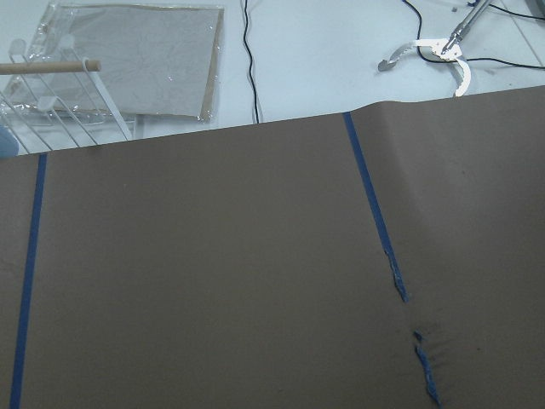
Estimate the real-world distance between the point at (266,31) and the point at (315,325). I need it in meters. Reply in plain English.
Straight-line distance, the point at (266,31) to the point at (315,325): 0.572 meters.
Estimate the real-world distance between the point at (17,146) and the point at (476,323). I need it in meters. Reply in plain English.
Straight-line distance, the point at (17,146) to the point at (476,323): 0.636 meters.
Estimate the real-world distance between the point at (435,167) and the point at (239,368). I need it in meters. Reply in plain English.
Straight-line distance, the point at (435,167) to the point at (239,368): 0.333 meters.
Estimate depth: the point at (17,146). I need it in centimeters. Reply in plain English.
The camera is separated from the point at (17,146) by 56.8 centimeters.
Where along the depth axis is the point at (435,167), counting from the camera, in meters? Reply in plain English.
Seen from the camera, the point at (435,167) lies at a depth of 0.496 meters.
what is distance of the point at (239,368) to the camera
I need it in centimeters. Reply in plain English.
Along the camera's viewing axis, the point at (239,368) is 39.9 centimeters out.
